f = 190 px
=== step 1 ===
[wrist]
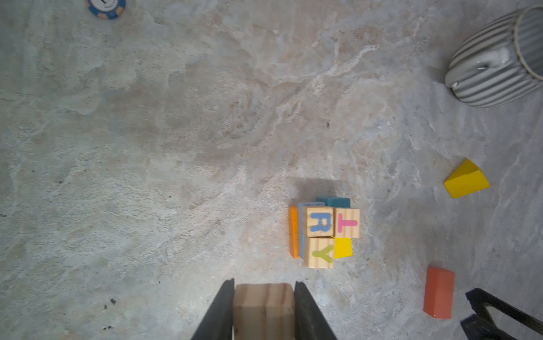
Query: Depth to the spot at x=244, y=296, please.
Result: approx. 3.3 inches
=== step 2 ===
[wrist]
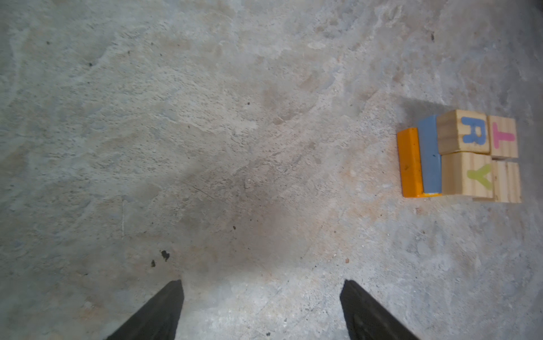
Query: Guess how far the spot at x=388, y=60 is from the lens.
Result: approx. 7.4 inches
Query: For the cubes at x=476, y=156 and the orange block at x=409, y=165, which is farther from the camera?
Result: the orange block
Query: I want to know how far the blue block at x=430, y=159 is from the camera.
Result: approx. 6.2 inches
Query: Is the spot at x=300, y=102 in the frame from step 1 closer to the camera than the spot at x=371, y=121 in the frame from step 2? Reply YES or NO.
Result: NO
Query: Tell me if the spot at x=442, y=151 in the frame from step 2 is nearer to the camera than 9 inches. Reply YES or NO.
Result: YES
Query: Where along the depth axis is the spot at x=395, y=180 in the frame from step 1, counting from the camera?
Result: approx. 10.7 inches
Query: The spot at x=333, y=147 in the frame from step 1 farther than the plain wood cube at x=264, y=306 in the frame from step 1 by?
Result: approx. 7.1 inches
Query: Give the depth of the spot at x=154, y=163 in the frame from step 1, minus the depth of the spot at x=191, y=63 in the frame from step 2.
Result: 2.9 inches
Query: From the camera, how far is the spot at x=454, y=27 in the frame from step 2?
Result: approx. 8.3 inches
